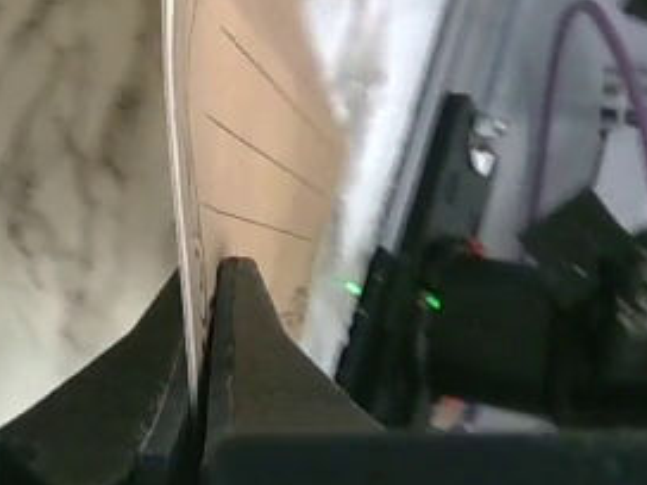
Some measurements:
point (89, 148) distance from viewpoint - 217mm.
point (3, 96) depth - 190mm.
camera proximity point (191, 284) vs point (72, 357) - Point (191, 284).
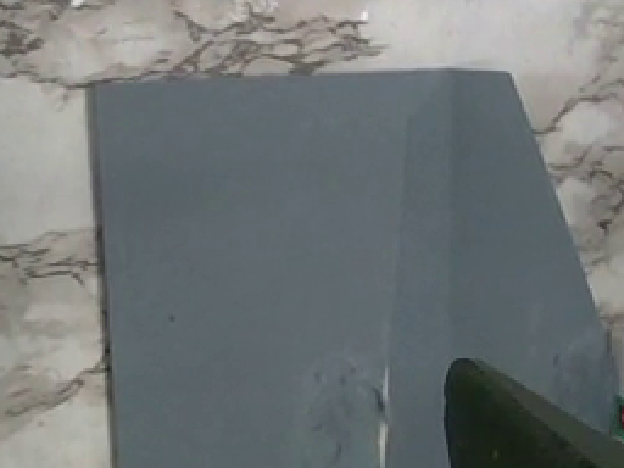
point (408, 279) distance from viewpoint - 294mm.
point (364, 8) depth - 277mm.
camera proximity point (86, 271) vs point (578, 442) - Point (578, 442).
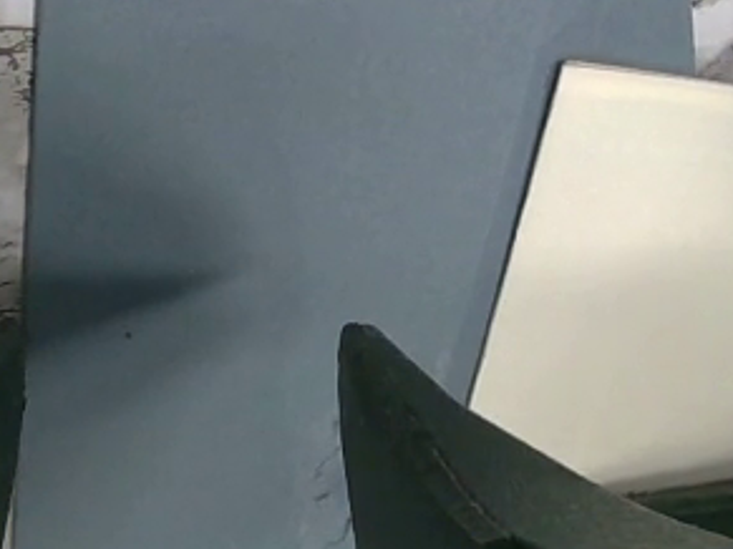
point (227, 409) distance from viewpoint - 177mm.
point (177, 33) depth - 145mm.
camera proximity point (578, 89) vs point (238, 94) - Point (238, 94).
